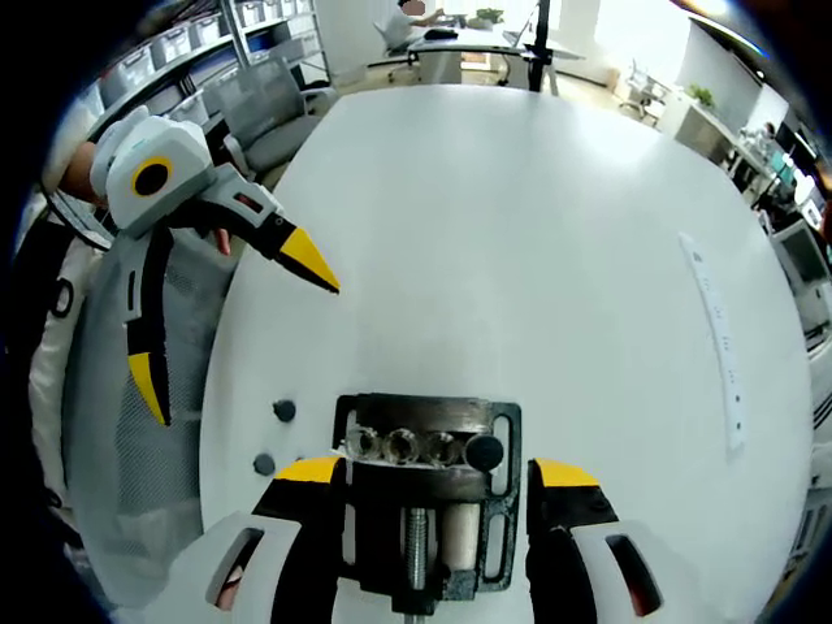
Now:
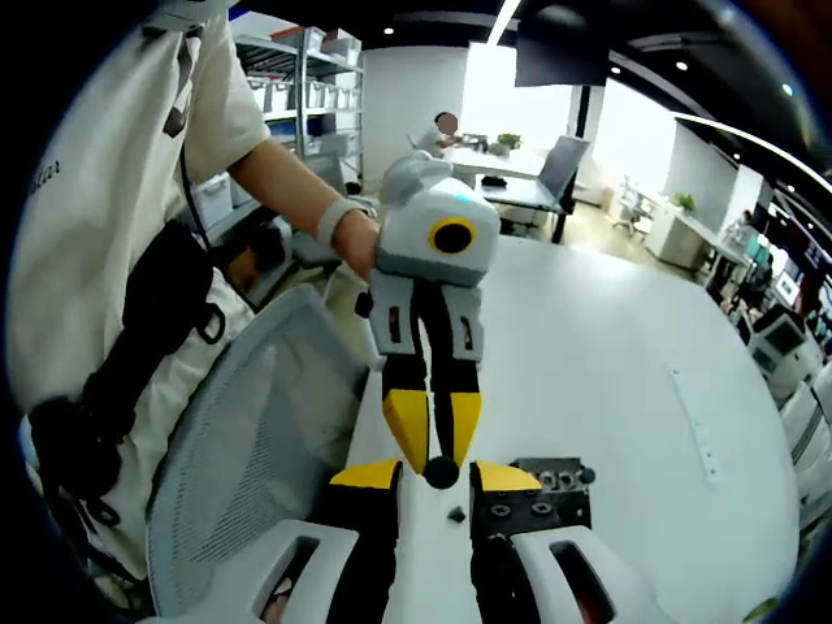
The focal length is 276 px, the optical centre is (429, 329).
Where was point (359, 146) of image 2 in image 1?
[319, 45]
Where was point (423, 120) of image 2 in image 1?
[386, 6]
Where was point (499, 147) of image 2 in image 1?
[479, 22]
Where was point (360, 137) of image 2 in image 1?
[319, 36]
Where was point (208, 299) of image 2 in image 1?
moved
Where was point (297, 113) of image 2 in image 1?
[233, 36]
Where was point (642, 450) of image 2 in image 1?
[643, 385]
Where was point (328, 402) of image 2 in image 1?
[193, 323]
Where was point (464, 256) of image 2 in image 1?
moved
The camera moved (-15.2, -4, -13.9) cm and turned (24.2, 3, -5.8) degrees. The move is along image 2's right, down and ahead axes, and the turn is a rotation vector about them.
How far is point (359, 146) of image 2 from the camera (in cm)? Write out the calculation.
Match in image 1: (319, 45)
Lens distortion: too large to triangulate
Estimated depth ≈ 301.6 cm
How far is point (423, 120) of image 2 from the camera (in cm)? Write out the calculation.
Match in image 1: (386, 6)
Lens distortion: too large to triangulate
Estimated depth ≈ 292.3 cm
